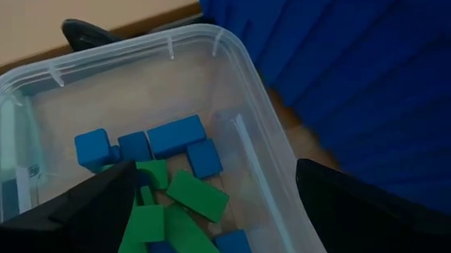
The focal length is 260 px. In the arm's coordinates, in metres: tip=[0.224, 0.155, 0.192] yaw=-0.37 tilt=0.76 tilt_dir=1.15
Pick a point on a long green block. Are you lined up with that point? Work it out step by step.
Long green block: at (154, 167)
Where the gripper would land, going straight down: (198, 209)
Error right in the image: about -0.044 m
Error up in the image: about 0.038 m
Image right, in the arm's axes = (cos(yaw), sin(yaw)) = (cos(-0.37), sin(-0.37)) = (0.932, -0.362)
Image up, in the arm's axes = (-sin(yaw), cos(yaw)) = (0.362, 0.932)
Move = error right * image right + error up * image up = -0.044 * (0.932, -0.362) + 0.038 * (0.362, 0.932) = (-0.027, 0.051) m
Target = tip + move = (0.224, 0.155) + (-0.027, 0.051) = (0.197, 0.206) m
Distance to move = sqrt((-0.027)^2 + 0.051^2) = 0.058 m
Lined up (within 0.02 m)? 0.058 >= 0.02, so no
